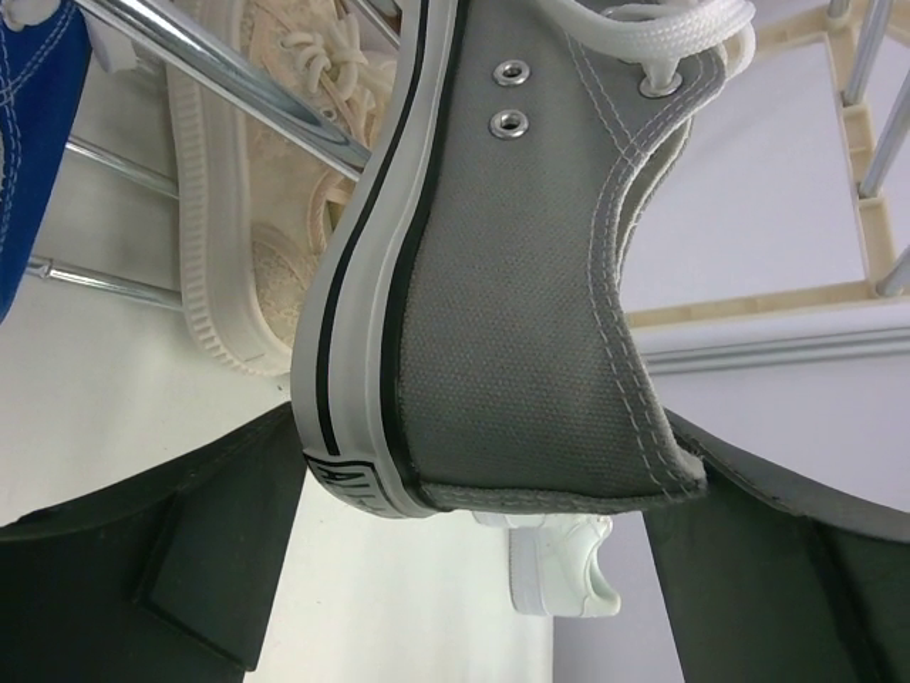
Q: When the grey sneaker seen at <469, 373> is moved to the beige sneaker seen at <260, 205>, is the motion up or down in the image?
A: up
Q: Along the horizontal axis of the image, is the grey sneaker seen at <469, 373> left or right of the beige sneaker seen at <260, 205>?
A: right
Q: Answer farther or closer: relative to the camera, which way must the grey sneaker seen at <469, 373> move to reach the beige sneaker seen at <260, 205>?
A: farther
